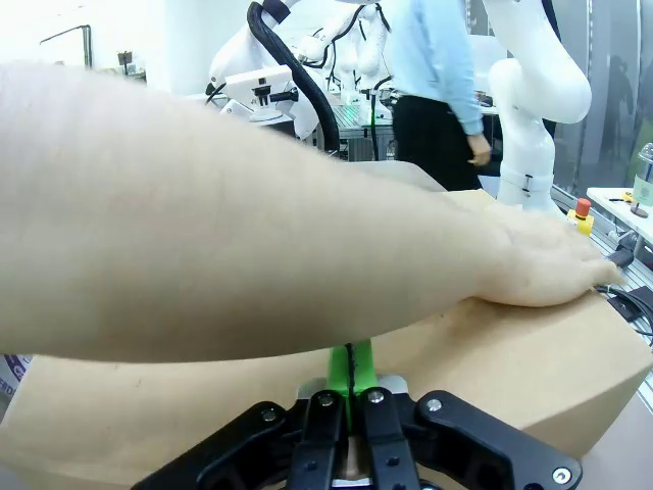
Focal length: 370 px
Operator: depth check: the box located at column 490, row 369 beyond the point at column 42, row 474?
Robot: yes
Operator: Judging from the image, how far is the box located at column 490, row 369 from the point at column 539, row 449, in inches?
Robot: 3.4 in
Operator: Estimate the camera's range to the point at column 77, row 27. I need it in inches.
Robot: 145.2 in
